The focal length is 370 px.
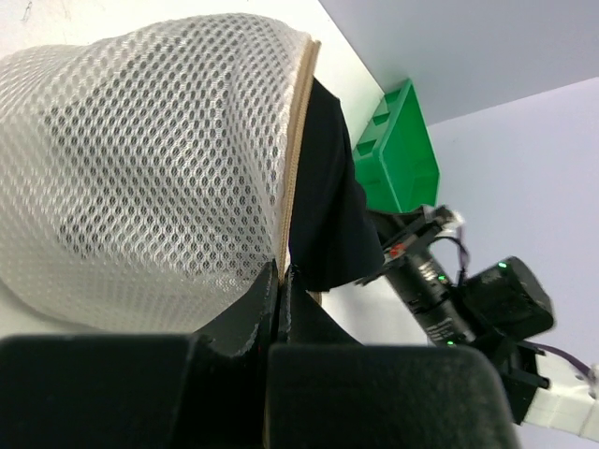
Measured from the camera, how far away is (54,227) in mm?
161

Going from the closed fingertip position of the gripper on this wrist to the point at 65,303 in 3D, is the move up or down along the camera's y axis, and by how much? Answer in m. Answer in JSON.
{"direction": "down", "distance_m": 0.023}

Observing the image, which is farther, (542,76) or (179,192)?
(542,76)

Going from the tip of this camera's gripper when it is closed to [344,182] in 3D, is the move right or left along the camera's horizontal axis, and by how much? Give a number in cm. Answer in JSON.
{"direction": "right", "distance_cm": 2.9}

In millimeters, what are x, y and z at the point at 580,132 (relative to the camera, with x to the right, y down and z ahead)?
(590, -198, 756)

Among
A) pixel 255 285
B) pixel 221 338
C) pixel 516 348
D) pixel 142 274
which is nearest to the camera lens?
pixel 221 338

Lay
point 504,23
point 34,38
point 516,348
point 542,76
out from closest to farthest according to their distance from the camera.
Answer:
point 34,38 < point 516,348 < point 504,23 < point 542,76

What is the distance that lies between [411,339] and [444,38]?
1.852 feet

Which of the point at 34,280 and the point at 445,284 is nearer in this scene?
the point at 34,280

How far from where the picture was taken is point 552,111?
793 millimetres

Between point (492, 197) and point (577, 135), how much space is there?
0.664 feet

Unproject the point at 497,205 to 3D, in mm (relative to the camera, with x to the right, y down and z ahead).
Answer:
(447, -49, 816)

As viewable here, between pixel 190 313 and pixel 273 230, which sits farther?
pixel 190 313

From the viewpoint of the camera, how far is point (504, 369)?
349 millimetres

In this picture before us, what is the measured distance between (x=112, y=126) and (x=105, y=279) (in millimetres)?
71

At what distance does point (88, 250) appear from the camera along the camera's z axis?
16.3cm

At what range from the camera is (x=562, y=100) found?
2.583 feet

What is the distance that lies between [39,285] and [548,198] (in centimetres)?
88.1

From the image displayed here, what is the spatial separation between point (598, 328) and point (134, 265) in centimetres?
83.0

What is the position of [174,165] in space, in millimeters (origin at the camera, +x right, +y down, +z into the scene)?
(-50, -25, 148)

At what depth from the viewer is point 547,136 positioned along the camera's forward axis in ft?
2.588

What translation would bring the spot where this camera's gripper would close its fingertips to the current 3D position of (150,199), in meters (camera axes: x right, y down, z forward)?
(-0.057, -0.029, 0.006)

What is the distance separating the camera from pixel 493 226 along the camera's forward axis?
31.90 inches

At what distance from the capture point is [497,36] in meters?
0.656

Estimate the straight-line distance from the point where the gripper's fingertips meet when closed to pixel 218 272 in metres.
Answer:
0.029

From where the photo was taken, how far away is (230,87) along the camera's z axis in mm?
143

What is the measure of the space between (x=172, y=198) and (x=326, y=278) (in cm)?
8.4
